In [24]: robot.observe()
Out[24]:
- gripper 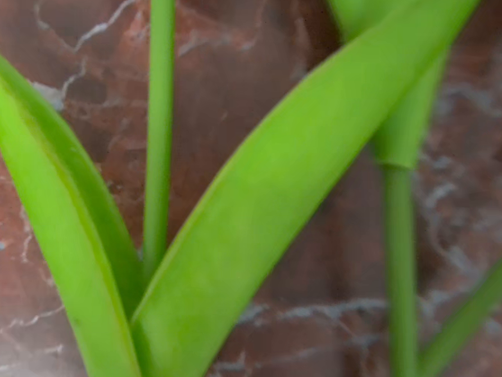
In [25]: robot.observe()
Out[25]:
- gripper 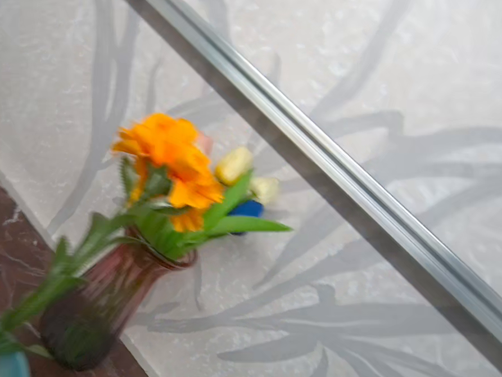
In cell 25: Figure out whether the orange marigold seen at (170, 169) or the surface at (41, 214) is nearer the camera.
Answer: The orange marigold seen at (170, 169)
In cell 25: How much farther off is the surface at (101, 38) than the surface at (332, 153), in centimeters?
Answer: 8.8 centimetres
